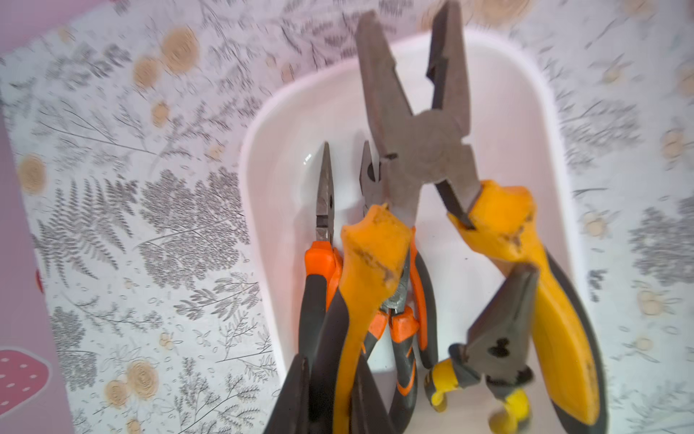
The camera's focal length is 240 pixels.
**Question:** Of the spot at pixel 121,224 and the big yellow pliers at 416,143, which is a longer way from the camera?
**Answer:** the spot at pixel 121,224

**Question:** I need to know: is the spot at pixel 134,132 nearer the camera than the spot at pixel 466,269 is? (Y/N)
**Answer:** N

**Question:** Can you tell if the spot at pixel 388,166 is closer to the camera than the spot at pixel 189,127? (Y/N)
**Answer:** Y

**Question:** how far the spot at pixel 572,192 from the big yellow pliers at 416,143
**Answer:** 15.1 cm

